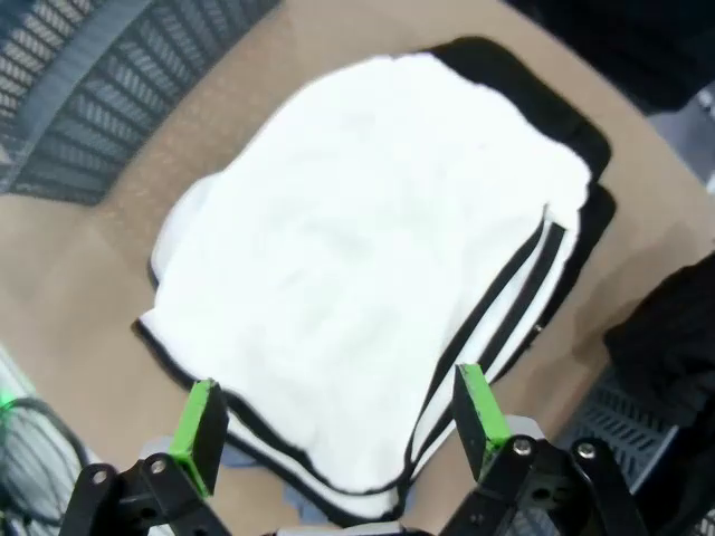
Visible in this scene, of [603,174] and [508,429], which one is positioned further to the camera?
[603,174]

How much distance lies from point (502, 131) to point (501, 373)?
15.1 centimetres

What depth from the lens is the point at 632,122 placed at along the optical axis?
1.016ft

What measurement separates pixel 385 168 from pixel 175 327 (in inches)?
5.86

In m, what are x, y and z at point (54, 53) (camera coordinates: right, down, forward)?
(-0.346, -0.257, 0.316)

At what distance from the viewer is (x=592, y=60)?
42.7 cm

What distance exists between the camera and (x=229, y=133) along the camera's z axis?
0.32 metres

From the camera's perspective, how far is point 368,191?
0.706 ft

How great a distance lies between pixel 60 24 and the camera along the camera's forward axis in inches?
11.61

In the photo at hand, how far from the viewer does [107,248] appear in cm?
31.9

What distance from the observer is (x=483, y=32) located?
0.32 metres

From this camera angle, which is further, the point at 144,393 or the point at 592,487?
the point at 144,393

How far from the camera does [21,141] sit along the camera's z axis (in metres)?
0.30

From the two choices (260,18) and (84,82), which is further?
(260,18)

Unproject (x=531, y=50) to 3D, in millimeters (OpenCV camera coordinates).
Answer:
(162, -212, 314)

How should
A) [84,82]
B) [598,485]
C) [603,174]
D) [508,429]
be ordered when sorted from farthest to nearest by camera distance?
1. [603,174]
2. [84,82]
3. [508,429]
4. [598,485]

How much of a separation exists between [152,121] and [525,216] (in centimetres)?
30.5

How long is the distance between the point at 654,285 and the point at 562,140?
0.598 feet

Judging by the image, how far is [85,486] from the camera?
7.4 centimetres

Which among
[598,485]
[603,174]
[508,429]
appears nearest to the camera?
[598,485]

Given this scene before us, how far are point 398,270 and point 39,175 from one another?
0.26 metres

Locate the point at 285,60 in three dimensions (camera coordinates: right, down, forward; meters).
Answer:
(-0.063, -0.191, 0.320)

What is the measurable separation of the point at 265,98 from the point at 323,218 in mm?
172
